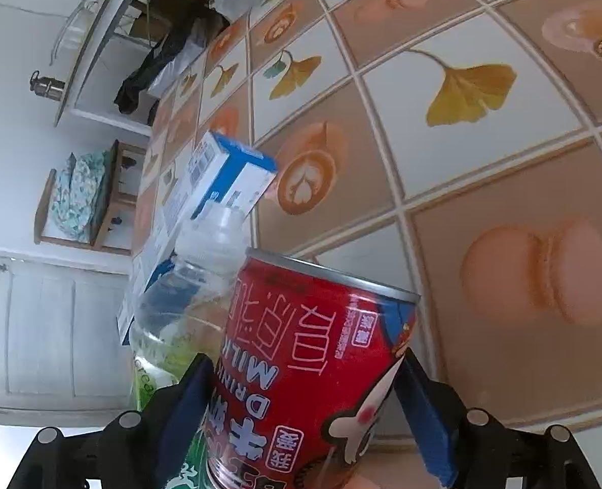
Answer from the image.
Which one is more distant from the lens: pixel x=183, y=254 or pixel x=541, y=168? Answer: Pixel x=183, y=254
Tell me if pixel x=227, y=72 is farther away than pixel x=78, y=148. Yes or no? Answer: No
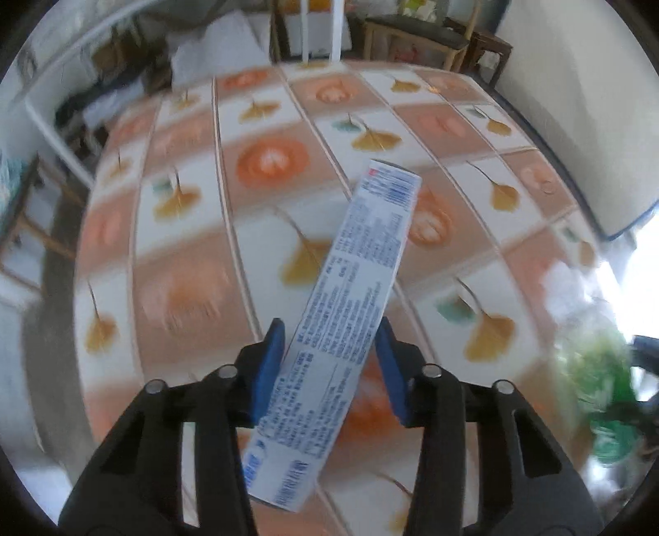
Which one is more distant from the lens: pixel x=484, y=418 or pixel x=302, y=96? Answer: Pixel x=302, y=96
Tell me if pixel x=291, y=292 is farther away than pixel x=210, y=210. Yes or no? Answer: No
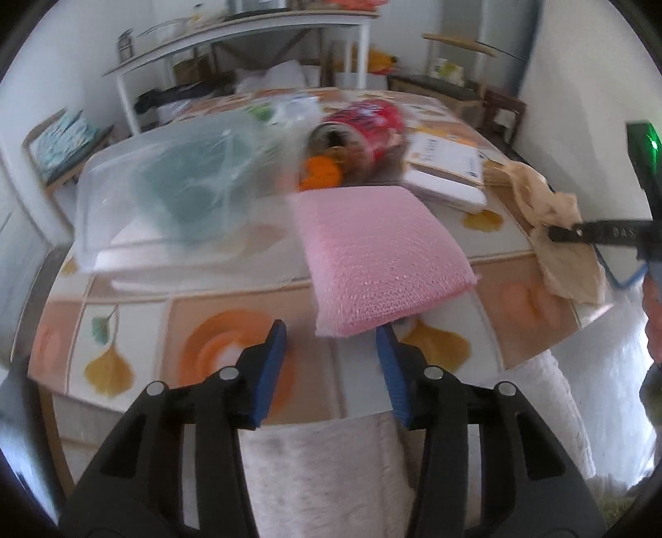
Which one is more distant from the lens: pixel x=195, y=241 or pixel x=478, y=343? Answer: Pixel x=195, y=241
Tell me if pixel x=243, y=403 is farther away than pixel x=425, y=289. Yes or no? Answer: No
